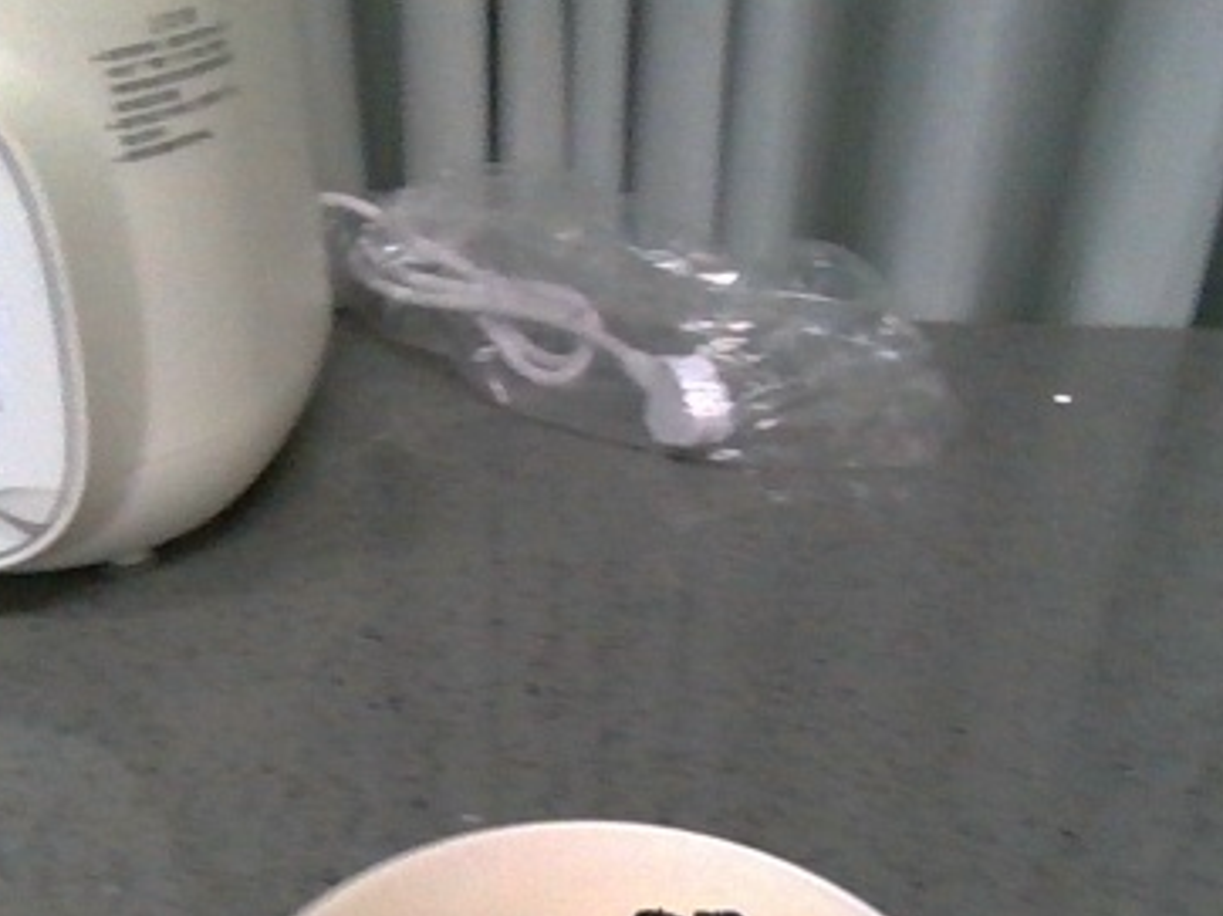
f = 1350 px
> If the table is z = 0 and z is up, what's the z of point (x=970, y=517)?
It's 0.0 cm up.
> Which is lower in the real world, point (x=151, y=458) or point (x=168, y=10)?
It's point (x=151, y=458).
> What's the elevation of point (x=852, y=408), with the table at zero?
It's 1.9 cm up.
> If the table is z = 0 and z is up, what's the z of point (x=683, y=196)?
It's 5.1 cm up.
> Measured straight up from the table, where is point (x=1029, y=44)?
Its height is 11.3 cm.
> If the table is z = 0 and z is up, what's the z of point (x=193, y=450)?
Its height is 4.5 cm.
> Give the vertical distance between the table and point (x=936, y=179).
It's 5.8 cm up.
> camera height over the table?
The camera is at 19.9 cm.
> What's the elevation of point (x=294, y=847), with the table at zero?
It's 0.0 cm up.
